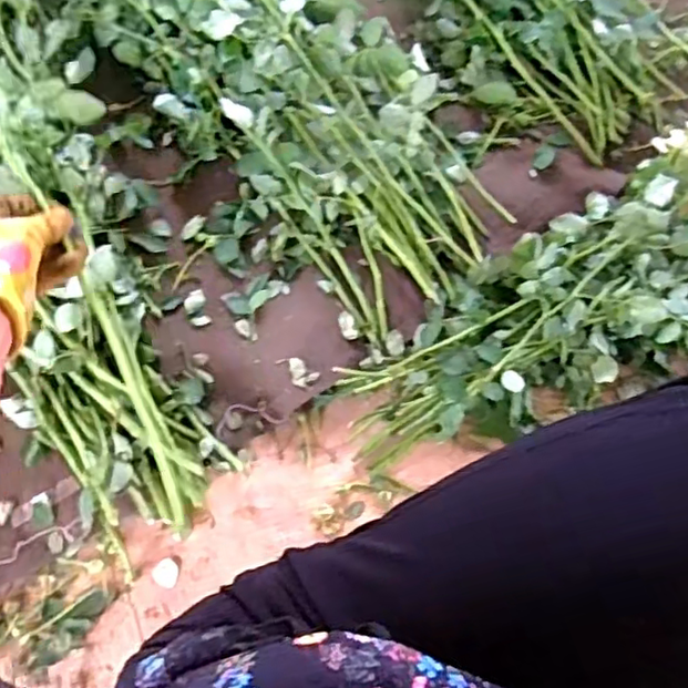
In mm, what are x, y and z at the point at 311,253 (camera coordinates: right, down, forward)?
(-34, -95, 708)

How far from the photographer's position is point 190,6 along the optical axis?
2.329 ft

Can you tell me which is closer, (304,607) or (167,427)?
(304,607)

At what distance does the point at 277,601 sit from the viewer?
1.324ft

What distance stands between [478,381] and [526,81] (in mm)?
361

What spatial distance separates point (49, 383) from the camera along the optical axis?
615 mm

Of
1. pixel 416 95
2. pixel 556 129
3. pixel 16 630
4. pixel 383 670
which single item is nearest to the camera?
pixel 383 670

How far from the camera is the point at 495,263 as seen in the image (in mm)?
675

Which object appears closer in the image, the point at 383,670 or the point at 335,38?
the point at 383,670

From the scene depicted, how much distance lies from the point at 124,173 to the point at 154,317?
168 mm

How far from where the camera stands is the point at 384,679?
314 mm

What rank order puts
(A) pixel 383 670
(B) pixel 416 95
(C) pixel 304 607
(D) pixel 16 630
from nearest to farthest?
1. (A) pixel 383 670
2. (C) pixel 304 607
3. (D) pixel 16 630
4. (B) pixel 416 95

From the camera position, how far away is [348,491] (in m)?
0.66

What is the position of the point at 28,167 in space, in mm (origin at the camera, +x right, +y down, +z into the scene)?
(-297, -166, 626)

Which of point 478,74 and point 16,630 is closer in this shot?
point 16,630

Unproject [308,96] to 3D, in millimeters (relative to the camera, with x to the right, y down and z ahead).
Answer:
(-37, -255, 698)

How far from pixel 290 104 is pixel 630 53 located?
39.7 centimetres

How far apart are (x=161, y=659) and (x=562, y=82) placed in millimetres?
711

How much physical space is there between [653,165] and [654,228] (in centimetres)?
8.9

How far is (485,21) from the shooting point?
77.0 centimetres

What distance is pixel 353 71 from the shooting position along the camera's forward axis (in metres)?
0.73

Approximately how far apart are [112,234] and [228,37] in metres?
0.24

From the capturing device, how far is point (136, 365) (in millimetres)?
620
